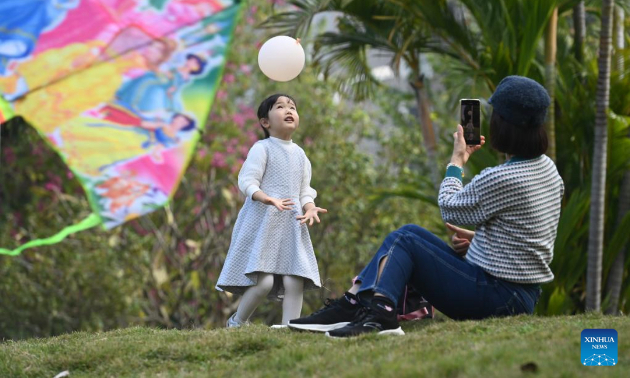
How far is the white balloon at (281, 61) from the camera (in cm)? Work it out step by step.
Edges: (257, 58), (305, 58)
True size ~ 25.8 cm
Size in pixels = 305 - 257 = 48 px
Focal length ~ 1780 px
Depth = focal length * true size / size in pixels = 1780 * 25.8 / 48 = 956.8 cm
